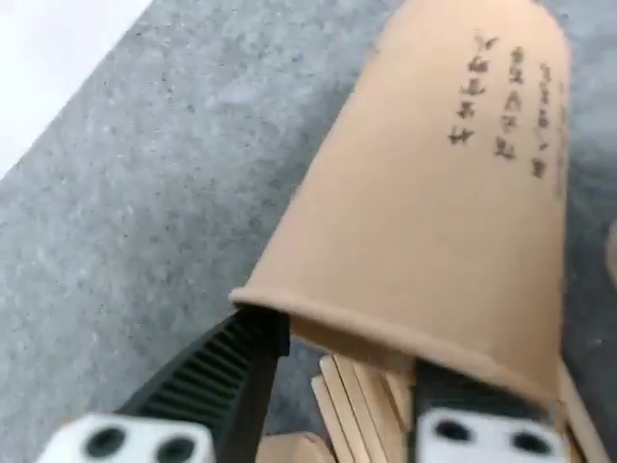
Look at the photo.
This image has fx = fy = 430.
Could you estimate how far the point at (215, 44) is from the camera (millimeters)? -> 182 millimeters
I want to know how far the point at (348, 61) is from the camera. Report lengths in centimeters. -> 15.9 centimeters
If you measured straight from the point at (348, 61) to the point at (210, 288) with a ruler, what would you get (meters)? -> 0.104 meters
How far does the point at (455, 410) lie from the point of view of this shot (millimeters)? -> 78 millimeters
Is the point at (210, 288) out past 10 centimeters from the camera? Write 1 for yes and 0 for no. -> 1
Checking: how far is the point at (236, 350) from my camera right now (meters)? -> 0.102 meters
